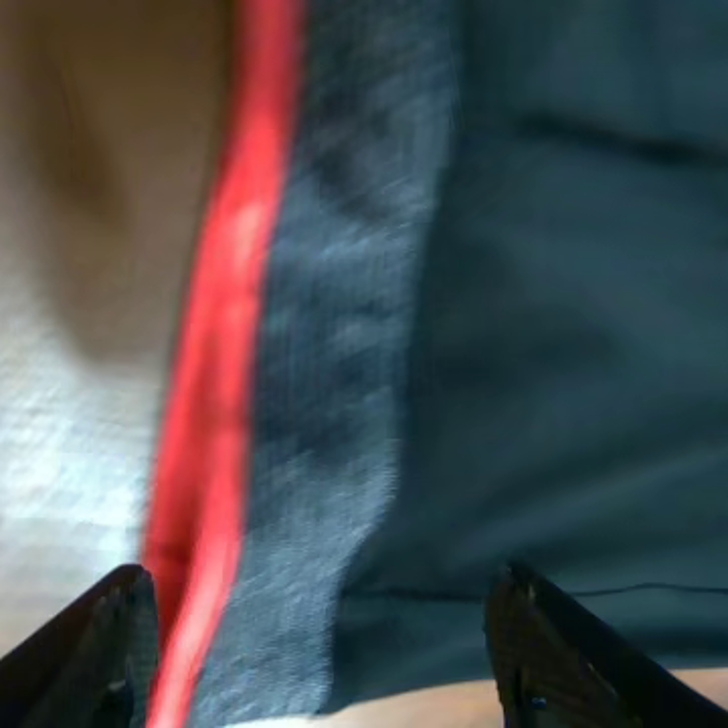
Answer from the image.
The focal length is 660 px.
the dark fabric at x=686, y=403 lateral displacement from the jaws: 11 centimeters right
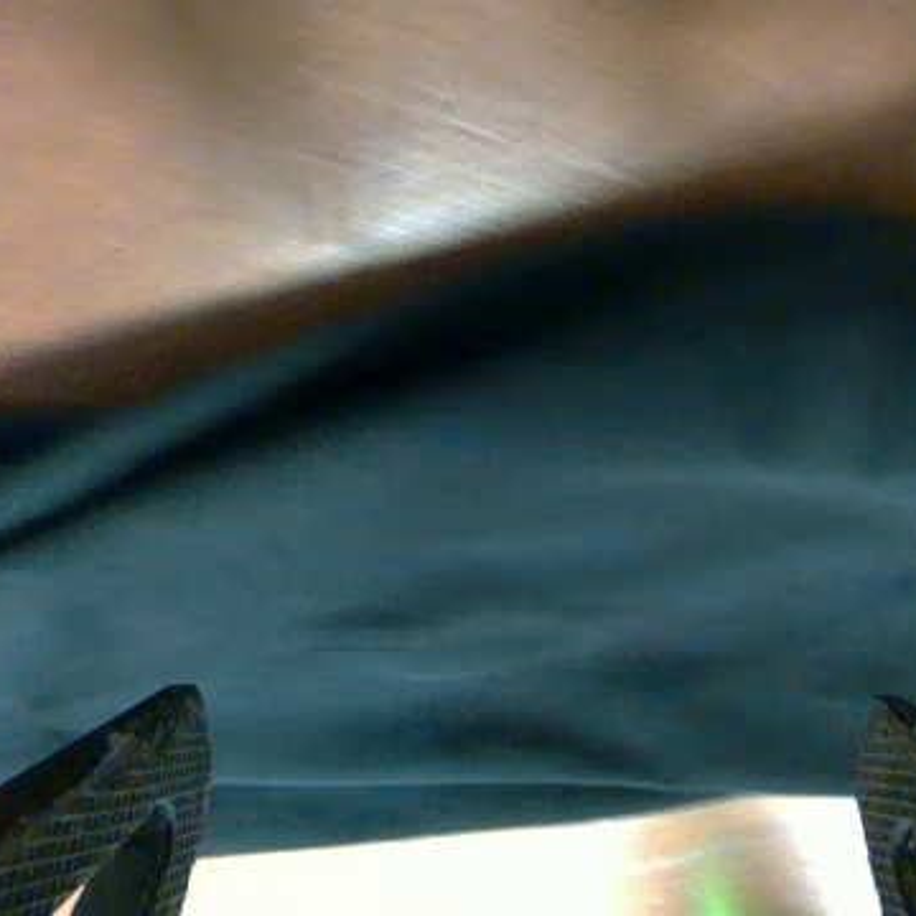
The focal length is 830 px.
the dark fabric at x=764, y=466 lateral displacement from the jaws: 4 centimeters right
